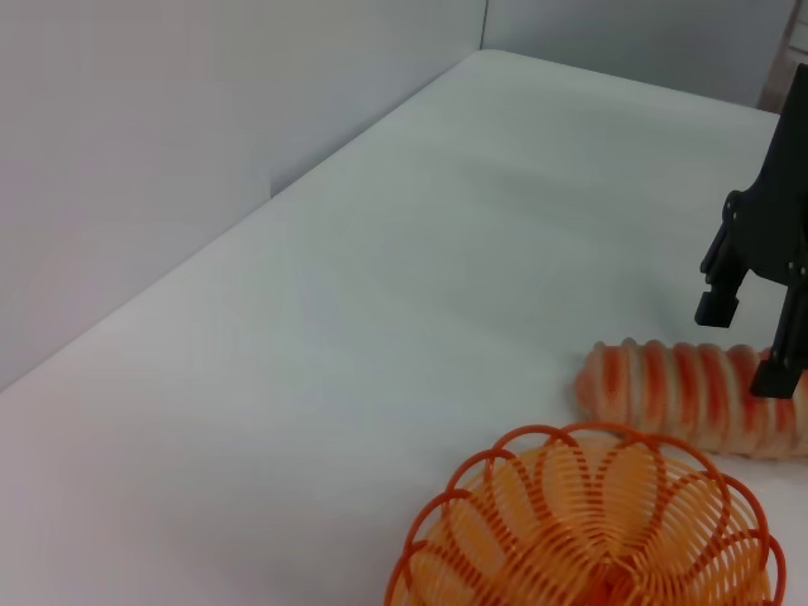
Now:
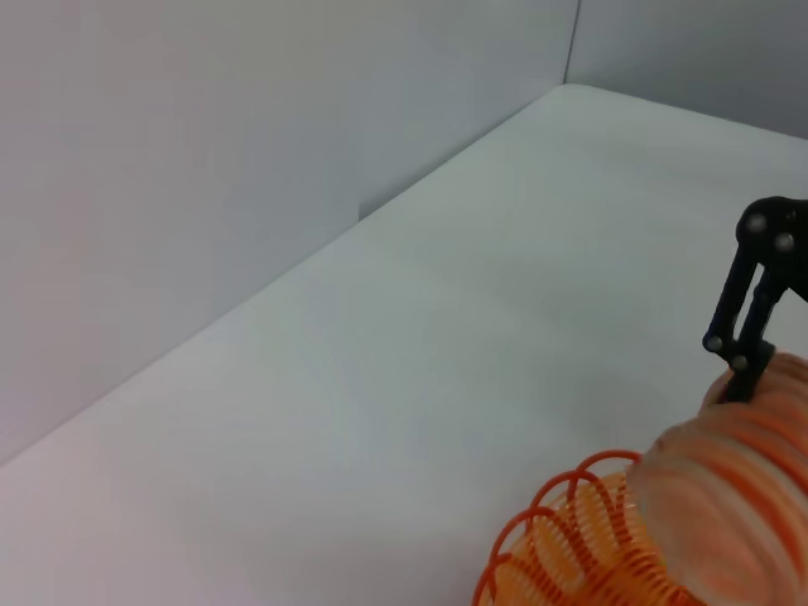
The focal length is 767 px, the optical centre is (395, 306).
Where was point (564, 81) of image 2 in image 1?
[481, 47]
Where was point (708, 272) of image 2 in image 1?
[625, 237]
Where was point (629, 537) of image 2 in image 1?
[548, 512]
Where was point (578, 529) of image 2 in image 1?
[497, 509]
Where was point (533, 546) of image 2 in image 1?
[450, 530]
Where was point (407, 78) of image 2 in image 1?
[313, 46]
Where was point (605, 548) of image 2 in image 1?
[524, 525]
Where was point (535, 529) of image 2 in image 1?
[452, 513]
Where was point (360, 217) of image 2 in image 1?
[271, 194]
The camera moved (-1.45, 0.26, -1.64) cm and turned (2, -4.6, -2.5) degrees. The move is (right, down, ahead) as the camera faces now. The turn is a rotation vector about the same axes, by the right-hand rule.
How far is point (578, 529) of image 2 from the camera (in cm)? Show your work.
Same point in image 1: (497, 509)
Lens distortion: small
With the camera's turn undone = (497, 509) rotated by (-2, 4.6, 2.5) degrees = (552, 547)
Parallax in x = 552 - 578 = -26 px
Pixels from centre = 552 - 395 = 157 px
Depth = (focal length * move right - pixels from centre * move ahead) / parallax = (767 * (-1.45) - 157 * (-1.64)) / (-26) = (-1112.15 - (-257.48)) / (-26) = -854.67 / (-26) = 32.9 cm
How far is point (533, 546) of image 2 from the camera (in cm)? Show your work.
Same point in image 1: (450, 530)
Lens distortion: small
With the camera's turn undone = (450, 530) rotated by (-2, 4.6, 2.5) degrees = (503, 565)
Parallax in x = 503 - 533 = -30 px
Pixels from centre = 503 - 395 = 108 px
Depth = (focal length * move right - pixels from centre * move ahead) / parallax = (767 * (-1.45) - 108 * (-1.64)) / (-30) = (-1112.15 - (-177.12)) / (-30) = -935.03 / (-30) = 31.2 cm
